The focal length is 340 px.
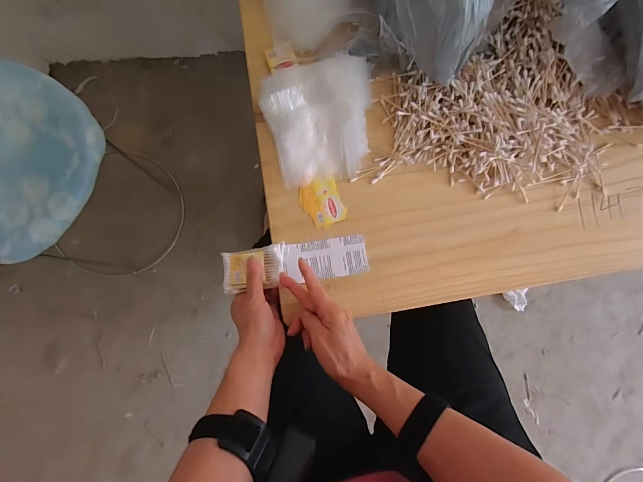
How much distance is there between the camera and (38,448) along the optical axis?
31.89 inches

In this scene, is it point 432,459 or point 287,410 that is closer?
point 432,459

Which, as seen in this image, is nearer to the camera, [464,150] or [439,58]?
[439,58]

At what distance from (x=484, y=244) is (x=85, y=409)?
968 millimetres

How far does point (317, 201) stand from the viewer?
0.469 m

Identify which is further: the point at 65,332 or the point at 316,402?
the point at 65,332

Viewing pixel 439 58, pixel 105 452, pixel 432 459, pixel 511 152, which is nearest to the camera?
pixel 432 459

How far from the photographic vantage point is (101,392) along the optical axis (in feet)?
2.760

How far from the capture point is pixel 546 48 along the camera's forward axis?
493mm

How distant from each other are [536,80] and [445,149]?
0.575ft

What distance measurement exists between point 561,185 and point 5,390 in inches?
48.12

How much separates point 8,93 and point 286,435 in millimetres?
615

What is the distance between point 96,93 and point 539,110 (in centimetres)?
102.5

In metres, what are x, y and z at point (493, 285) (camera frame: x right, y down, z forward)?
(0.249, 0.065, 0.494)

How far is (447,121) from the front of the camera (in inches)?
18.77

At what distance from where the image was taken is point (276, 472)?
11.89 inches

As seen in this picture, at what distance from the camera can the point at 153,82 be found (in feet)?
3.049

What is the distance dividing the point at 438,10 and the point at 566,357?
3.317 ft

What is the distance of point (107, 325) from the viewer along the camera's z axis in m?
0.858

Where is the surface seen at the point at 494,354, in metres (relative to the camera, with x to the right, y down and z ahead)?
(0.496, 0.324, 0.975)

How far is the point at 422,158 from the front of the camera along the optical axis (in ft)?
1.603

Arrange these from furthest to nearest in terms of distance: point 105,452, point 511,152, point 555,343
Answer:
point 555,343, point 105,452, point 511,152

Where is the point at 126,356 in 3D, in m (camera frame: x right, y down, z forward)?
(-0.492, 0.290, 0.862)
